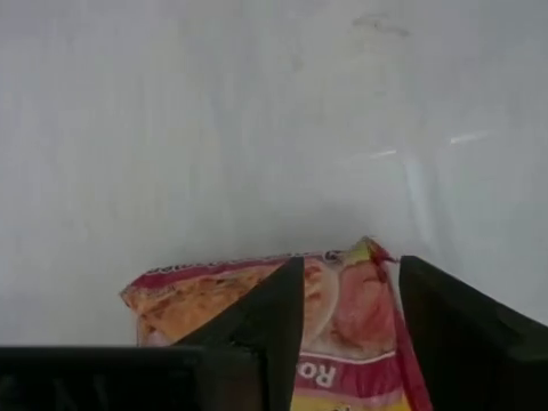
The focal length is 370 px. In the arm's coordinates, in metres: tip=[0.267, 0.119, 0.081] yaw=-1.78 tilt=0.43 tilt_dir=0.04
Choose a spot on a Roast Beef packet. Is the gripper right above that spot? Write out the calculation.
Roast Beef packet: pixel (348, 320)
Spot straight below the gripper: (352, 256)
Error right in the picture ≈ -0.001 m
Error up in the picture ≈ -0.025 m
Picture right, in the arm's axes = (cos(yaw), sin(yaw)) = (cos(-1.78), sin(-1.78)) = (-0.208, -0.978)
Picture up, in the arm's axes = (-sin(yaw), cos(yaw)) = (0.978, -0.208)
Move = error right × picture right + error up × picture up = -0.001 × (-0.208, -0.978) + (-0.025) × (0.978, -0.208) = (-0.024, 0.006) m
Target = tip + move = (0.267, 0.119) + (-0.024, 0.006) = (0.243, 0.125) m
Length of the move = √((-0.024)² + 0.006²) = 0.025 m
Lined up (within 0.02 m)? 0.025 ≥ 0.02, so no
